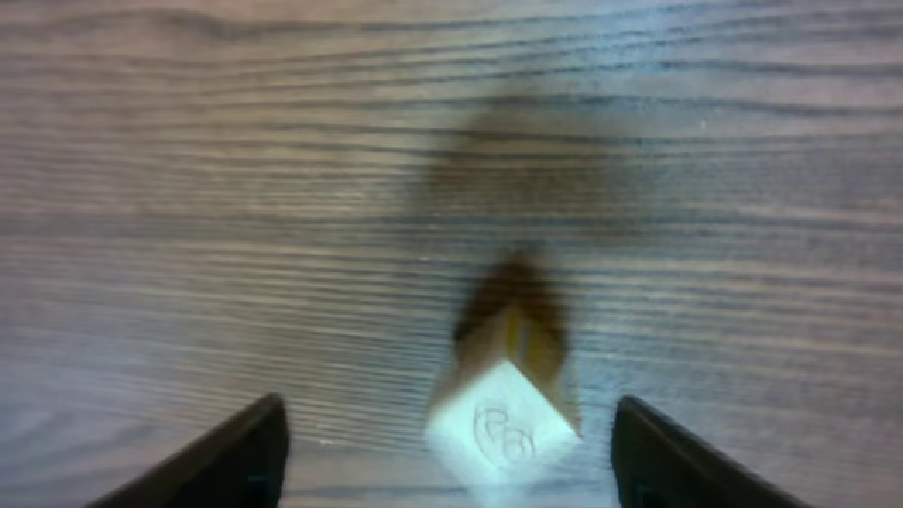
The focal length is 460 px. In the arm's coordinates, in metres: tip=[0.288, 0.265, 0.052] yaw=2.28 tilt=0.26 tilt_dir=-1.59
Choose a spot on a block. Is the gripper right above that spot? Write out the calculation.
Block: at (502, 432)
Where the gripper would land: (471, 350)
Offset right in the image: about 0.010 m
Offset up in the image: about -0.016 m
Image right, in the arm's axes = (cos(yaw), sin(yaw)) = (cos(2.28), sin(2.28)) = (-0.651, 0.759)
Image up, in the arm's axes = (-sin(yaw), cos(yaw)) = (-0.759, -0.651)
Move = offset right * image right + offset up * image up = 0.010 * (-0.651, 0.759) + (-0.016) * (-0.759, -0.651) = (0.006, 0.018) m
Target = tip + move = (0.288, 0.265) + (0.006, 0.018) = (0.294, 0.283) m
Distance to move = sqrt(0.006^2 + 0.018^2) = 0.019 m
Lined up (within 0.02 m)? 0.019 < 0.02, so yes
